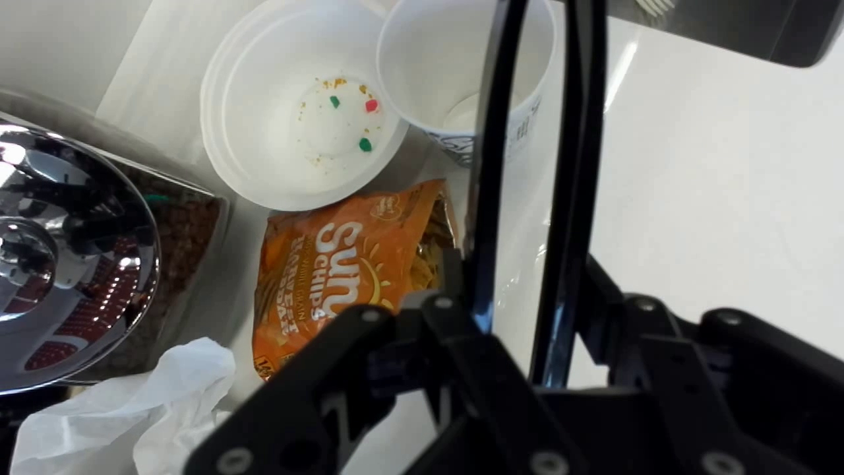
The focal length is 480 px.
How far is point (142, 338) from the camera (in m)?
0.29
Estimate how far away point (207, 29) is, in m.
0.42
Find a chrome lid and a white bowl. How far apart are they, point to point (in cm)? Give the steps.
Chrome lid: pixel (86, 278), depth ≈ 24.2 cm
White bowl: pixel (251, 126), depth ≈ 36.0 cm
Offset across the image ≈ 11.1 cm
Depth offset = 36.0 - 24.2 = 11.8 cm
Distance = √(offset across the image² + depth offset²) = √(11.1² + 11.8²) = 16.2 cm
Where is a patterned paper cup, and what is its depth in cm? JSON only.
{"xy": [422, 72], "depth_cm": 28.9}
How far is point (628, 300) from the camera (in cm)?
13.0
